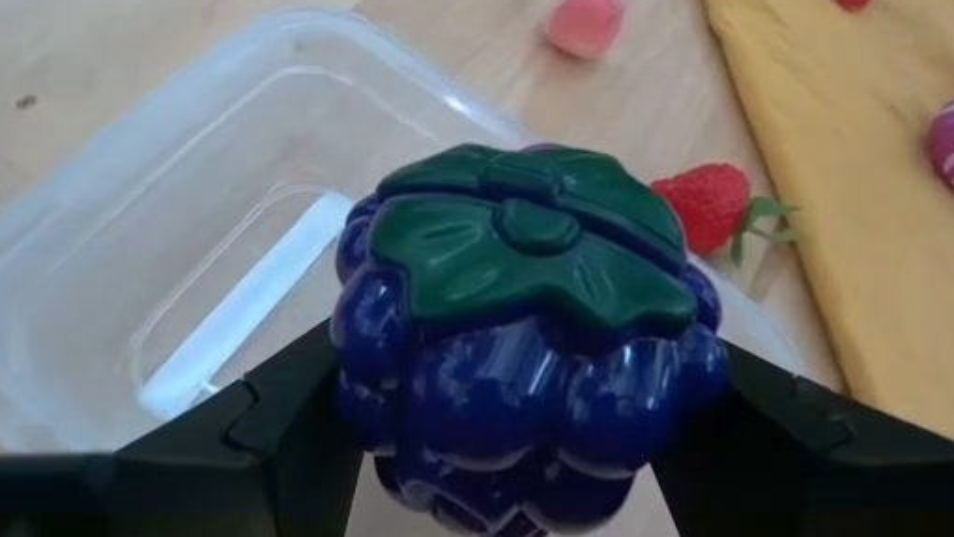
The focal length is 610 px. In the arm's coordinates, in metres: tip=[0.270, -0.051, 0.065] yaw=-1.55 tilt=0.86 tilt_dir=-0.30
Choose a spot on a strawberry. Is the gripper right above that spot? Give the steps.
Strawberry: pixel (713, 206)
Going straight down, the gripper lands at: (502, 330)
Error right in the picture: about 0.106 m
Error up in the picture: about 0.068 m
Picture right, in the arm's axes = (cos(yaw), sin(yaw)) = (cos(-1.55), sin(-1.55)) = (0.021, -1.000)
Picture up, in the arm's axes = (-sin(yaw), cos(yaw)) = (1.000, 0.021)
Move = error right * picture right + error up * picture up = 0.106 * (0.021, -1.000) + 0.068 * (1.000, 0.021) = (0.070, -0.105) m
Target = tip + move = (0.270, -0.051) + (0.070, -0.105) = (0.340, -0.156) m
Distance to move = sqrt(0.070^2 + (-0.105)^2) = 0.126 m
Lined up (within 0.02 m)? 0.126 >= 0.02, so no
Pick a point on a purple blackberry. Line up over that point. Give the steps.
Purple blackberry: pixel (520, 343)
Going straight down, the gripper lands at: (502, 330)
Error right in the picture: about -0.015 m (measured parallel to the ground, though from here the point appears right of the landing spot)
Error up in the picture: about -0.014 m
Picture right, in the arm's axes = (cos(yaw), sin(yaw)) = (cos(-1.55), sin(-1.55)) = (0.021, -1.000)
Picture up, in the arm's axes = (-sin(yaw), cos(yaw)) = (1.000, 0.021)
Move = error right * picture right + error up * picture up = -0.015 * (0.021, -1.000) + (-0.014) * (1.000, 0.021) = (-0.014, 0.015) m
Target = tip + move = (0.270, -0.051) + (-0.014, 0.015) = (0.256, -0.036) m
Distance to move = sqrt((-0.014)^2 + 0.015^2) = 0.021 m
Lined up already (within 0.02 m)? 0.021 >= 0.02, so no
